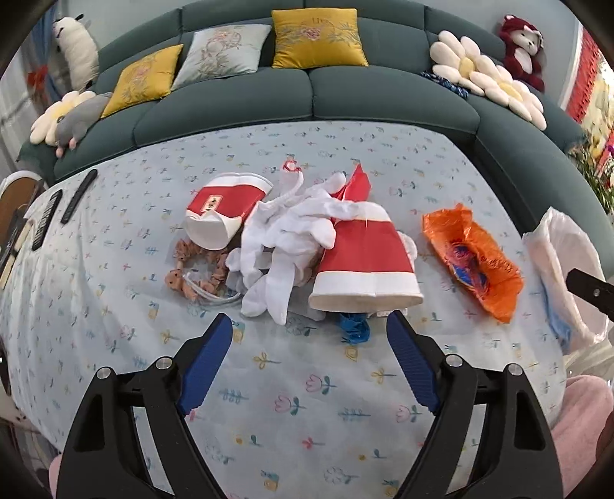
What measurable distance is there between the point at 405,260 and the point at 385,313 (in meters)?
0.051

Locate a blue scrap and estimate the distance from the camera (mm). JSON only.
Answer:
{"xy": [355, 326], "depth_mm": 185}

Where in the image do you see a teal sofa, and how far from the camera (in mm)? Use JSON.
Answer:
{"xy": [307, 95], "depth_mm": 686}

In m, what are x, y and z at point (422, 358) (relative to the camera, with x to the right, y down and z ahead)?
(0.045, 0.043, 0.079)

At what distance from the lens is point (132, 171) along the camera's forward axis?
1.133 feet

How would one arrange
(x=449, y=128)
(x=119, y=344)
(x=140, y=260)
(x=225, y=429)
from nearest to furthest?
1. (x=225, y=429)
2. (x=119, y=344)
3. (x=140, y=260)
4. (x=449, y=128)

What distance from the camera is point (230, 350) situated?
0.599 feet

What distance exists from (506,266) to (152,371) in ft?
0.987

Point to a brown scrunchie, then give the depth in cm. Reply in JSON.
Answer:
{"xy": [192, 268], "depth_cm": 22.7}

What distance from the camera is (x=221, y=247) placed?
0.216m

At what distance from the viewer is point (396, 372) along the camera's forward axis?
0.170 metres

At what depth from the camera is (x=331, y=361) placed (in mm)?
179

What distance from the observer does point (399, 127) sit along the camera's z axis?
15.96 inches

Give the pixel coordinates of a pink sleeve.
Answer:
(583, 422)

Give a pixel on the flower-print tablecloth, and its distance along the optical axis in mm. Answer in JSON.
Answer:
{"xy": [307, 403], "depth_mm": 159}

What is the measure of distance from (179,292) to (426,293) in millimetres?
248

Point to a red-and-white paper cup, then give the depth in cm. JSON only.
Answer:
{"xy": [365, 260], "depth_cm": 17.5}

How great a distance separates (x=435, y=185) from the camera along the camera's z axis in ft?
0.988

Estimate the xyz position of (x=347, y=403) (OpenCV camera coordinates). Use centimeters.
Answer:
(3.1, 12.2, 15.8)

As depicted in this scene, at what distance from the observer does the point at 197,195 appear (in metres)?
0.239

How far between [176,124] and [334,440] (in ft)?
3.094

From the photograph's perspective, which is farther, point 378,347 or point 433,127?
point 433,127

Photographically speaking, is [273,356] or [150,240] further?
[150,240]
